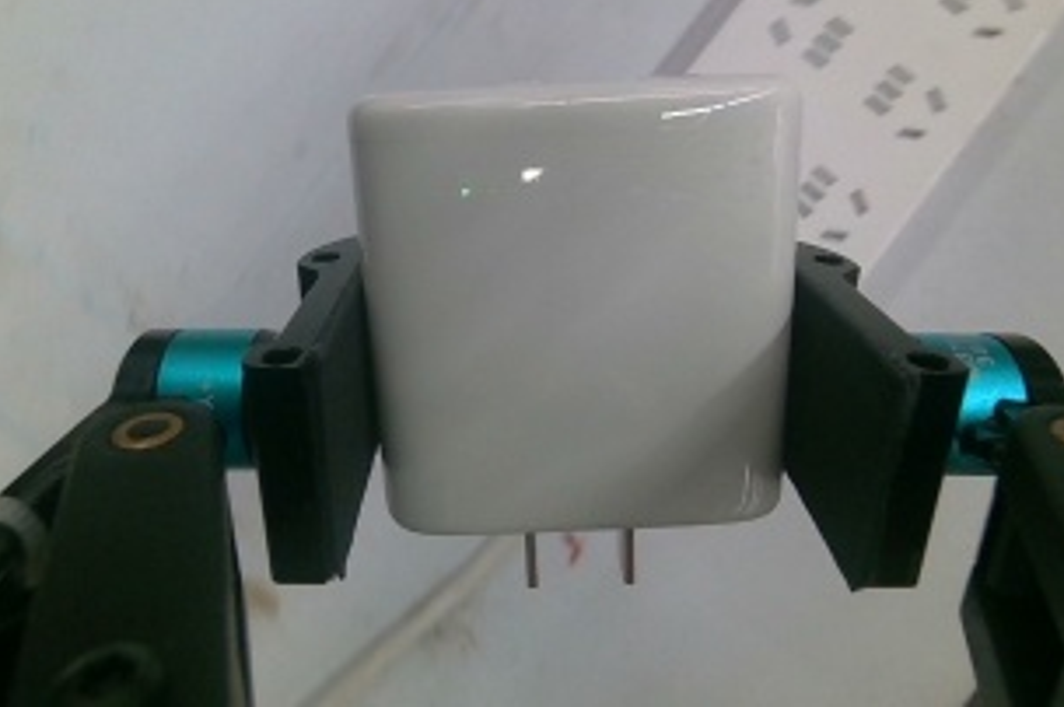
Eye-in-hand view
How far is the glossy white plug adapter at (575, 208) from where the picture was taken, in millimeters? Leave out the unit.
84

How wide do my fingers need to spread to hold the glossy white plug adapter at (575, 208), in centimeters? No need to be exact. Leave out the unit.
5

